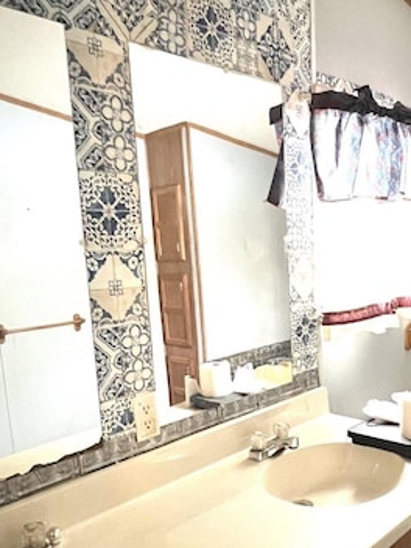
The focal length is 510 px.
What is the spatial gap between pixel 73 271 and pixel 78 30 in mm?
500

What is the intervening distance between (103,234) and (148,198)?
0.54ft

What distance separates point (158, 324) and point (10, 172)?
47 centimetres

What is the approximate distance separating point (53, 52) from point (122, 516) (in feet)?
3.21

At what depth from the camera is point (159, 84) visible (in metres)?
1.31

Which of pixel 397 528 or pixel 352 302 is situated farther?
pixel 352 302

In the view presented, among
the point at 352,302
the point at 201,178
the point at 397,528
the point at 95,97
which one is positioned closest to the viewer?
the point at 397,528

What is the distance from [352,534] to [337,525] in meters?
0.04

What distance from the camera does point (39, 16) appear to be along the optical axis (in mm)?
1104

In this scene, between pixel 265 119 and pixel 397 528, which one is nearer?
pixel 397 528

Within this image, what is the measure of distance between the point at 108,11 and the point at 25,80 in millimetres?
270

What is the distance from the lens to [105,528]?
1016 millimetres

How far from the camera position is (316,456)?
1393 millimetres

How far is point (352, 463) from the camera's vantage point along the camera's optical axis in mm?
1390

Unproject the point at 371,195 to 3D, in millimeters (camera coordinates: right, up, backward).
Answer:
(585, 256, -1831)

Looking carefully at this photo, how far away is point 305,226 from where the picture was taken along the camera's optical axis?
1702mm

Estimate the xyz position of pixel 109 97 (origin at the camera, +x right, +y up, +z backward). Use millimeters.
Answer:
(-207, 373, -1199)

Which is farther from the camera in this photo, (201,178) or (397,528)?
(201,178)

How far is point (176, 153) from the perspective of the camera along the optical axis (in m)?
1.35

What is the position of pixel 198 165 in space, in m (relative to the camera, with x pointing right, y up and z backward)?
(-0.02, 0.27, -1.41)

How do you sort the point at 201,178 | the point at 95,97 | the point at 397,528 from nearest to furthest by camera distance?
the point at 397,528
the point at 95,97
the point at 201,178

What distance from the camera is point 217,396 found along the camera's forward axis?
1.38 meters

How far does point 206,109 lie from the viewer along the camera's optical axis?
143 cm
